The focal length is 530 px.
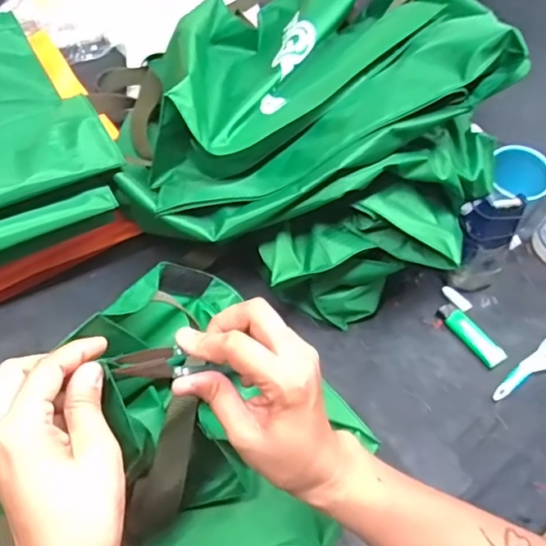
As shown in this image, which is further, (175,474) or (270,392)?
(175,474)

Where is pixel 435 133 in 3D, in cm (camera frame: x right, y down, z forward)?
(15.8, -13.6, 52.7)

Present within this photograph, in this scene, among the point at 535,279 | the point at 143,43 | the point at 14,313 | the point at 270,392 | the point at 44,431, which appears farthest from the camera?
the point at 143,43

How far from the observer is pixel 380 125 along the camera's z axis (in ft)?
1.517

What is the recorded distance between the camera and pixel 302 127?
0.518 metres

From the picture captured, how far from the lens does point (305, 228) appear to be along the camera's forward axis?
527mm

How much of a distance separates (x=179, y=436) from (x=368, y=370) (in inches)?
9.08

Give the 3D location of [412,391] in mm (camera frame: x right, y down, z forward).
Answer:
(138, 118, 538)

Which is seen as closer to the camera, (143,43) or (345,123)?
(345,123)

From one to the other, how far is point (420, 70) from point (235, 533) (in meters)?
0.423

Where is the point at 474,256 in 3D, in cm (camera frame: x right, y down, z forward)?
(21.6, -1.8, 58.6)

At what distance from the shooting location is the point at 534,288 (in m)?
0.636

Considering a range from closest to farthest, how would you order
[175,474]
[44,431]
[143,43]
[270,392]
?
[44,431]
[270,392]
[175,474]
[143,43]

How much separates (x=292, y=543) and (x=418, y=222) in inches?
11.62

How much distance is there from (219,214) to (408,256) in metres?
0.183

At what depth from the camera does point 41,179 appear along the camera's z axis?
46.9 centimetres

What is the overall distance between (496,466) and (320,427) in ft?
0.894

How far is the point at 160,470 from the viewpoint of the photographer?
391 mm

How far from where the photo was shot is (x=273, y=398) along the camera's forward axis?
29.7cm

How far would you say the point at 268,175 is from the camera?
505 mm

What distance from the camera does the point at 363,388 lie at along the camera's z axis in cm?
53.7

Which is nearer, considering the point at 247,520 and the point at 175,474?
the point at 175,474

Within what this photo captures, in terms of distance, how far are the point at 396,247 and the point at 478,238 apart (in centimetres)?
12.0
